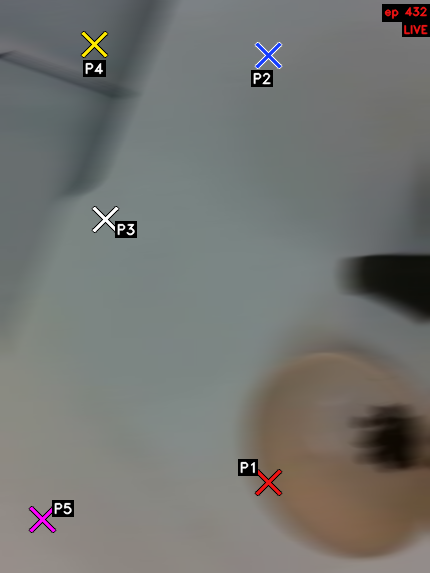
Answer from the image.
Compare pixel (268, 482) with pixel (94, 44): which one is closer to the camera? Pixel (268, 482).
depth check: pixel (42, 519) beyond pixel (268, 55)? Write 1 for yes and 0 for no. 1
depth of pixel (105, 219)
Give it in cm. 63cm.
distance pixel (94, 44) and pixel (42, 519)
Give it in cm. 52cm.
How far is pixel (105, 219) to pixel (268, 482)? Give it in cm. 32cm.
